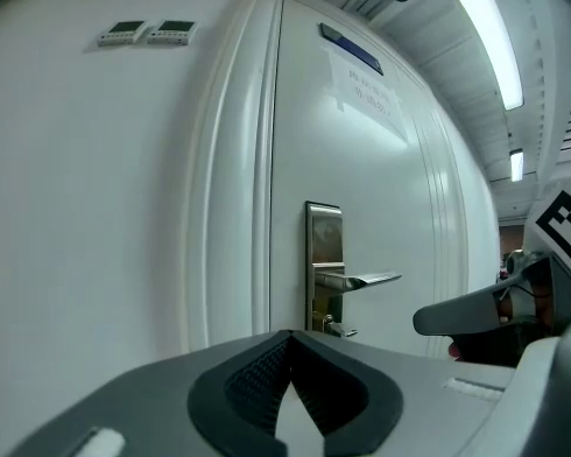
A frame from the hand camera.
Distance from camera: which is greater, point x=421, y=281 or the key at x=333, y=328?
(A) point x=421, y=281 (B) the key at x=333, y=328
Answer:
(A) point x=421, y=281
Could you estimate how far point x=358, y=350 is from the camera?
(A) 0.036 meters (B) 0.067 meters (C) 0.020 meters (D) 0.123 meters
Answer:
(B) 0.067 meters
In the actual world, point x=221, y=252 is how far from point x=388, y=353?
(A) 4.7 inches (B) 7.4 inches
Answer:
(B) 7.4 inches
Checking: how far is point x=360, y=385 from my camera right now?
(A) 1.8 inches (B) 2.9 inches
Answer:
(A) 1.8 inches
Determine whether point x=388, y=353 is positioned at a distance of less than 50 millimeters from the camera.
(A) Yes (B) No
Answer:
(B) No
